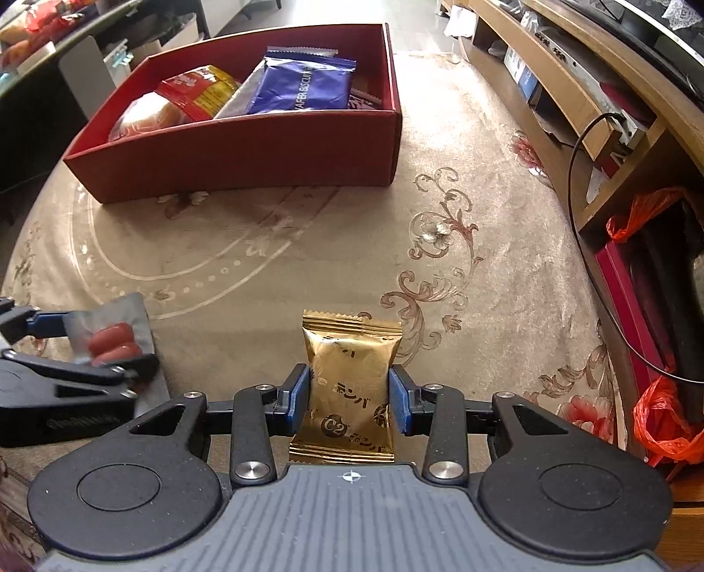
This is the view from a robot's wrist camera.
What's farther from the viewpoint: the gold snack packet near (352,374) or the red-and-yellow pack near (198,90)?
The red-and-yellow pack.
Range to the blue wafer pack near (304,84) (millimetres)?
205 mm.
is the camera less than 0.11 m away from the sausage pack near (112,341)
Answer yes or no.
No.
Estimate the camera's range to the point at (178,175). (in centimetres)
21.8 cm.
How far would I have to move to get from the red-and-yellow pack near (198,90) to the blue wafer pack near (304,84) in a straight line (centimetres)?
10.5 cm.
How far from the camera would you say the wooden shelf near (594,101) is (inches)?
10.4 in.
